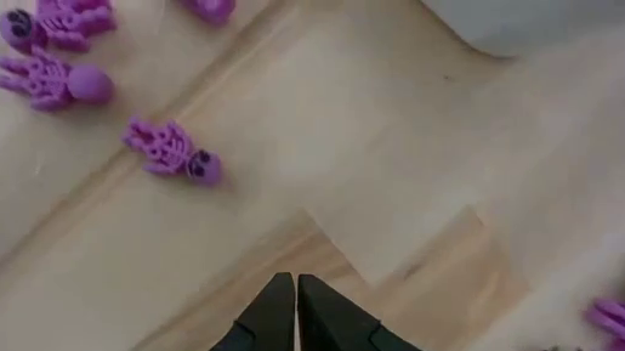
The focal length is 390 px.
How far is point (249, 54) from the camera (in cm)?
13.7
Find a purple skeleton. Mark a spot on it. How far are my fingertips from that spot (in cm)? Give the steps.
Where the fingertips would meet: pixel (297, 291), depth ≈ 11.0 cm
Purple skeleton: pixel (164, 143), depth ≈ 13.6 cm
Ahead = object depth - fingertip depth = 13.6 - 11.0 = 2.6 cm
Right of the fingertips ≈ -4.3 cm
Down from the fingertips ≈ -4.6 cm
Distance = √(ahead² + right² + down²) = √(2.6² + (-4.3)² + (-4.6)²) = 6.8 cm
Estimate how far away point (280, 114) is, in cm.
14.0
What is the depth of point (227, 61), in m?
0.137
